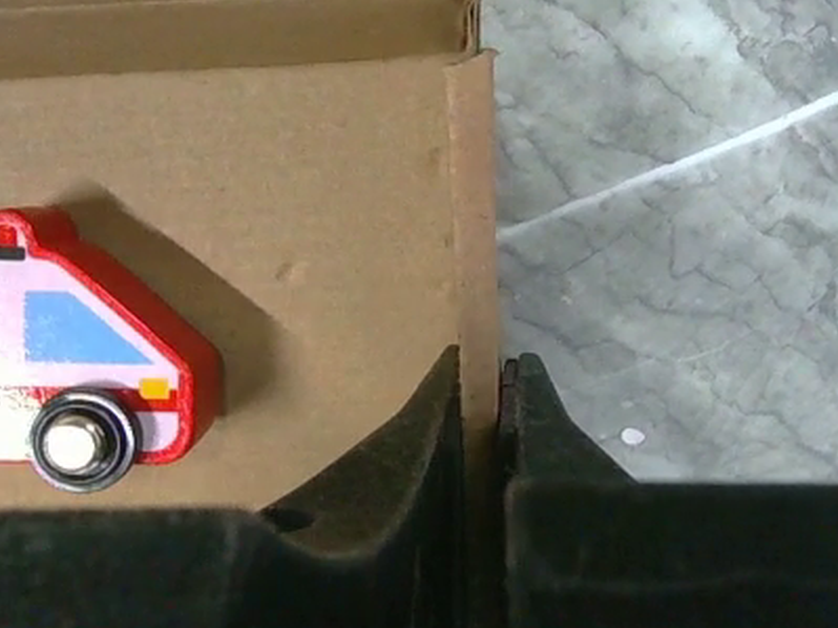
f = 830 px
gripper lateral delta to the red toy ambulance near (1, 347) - left by 8 centimeters
